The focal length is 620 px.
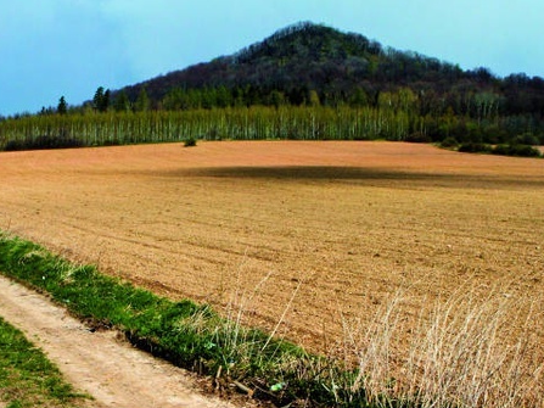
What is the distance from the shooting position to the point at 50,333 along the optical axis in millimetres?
10752

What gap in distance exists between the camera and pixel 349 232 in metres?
23.9

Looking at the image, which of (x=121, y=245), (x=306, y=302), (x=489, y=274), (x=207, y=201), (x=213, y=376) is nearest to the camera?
(x=213, y=376)

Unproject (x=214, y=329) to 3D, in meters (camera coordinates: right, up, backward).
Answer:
(-0.94, -2.06, -10.09)

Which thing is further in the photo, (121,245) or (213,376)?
(121,245)

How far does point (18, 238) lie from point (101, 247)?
314 cm

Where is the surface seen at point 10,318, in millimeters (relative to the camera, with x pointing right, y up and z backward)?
(-5065, -2217, -11632)

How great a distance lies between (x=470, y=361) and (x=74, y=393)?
4.89 metres

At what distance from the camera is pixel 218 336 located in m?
9.85

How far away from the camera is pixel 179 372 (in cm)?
907

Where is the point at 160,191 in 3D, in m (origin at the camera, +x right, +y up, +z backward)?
(-7.93, 0.85, -43.35)

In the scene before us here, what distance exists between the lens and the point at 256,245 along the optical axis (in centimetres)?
2075

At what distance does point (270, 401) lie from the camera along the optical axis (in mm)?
8062

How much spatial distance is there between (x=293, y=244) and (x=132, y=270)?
661 cm

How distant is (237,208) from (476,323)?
986 inches

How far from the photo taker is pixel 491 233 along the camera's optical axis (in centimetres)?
2319

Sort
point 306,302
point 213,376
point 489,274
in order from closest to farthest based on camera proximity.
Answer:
point 213,376 → point 306,302 → point 489,274

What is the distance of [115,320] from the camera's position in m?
11.4

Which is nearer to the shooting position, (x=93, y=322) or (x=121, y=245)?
(x=93, y=322)

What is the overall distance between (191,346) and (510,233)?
54.7ft

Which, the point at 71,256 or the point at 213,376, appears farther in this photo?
the point at 71,256

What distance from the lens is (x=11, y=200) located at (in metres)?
38.5

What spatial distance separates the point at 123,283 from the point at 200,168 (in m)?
57.1
